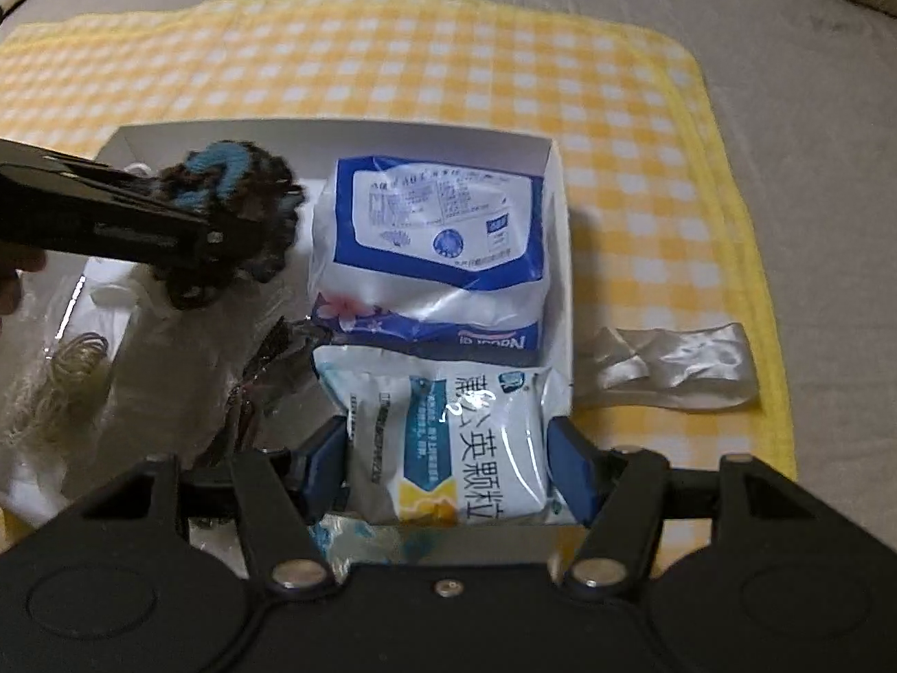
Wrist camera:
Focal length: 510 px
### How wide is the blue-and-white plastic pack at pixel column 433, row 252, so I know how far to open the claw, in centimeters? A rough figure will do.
12 cm

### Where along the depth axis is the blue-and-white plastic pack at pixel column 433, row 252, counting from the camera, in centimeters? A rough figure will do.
24 cm

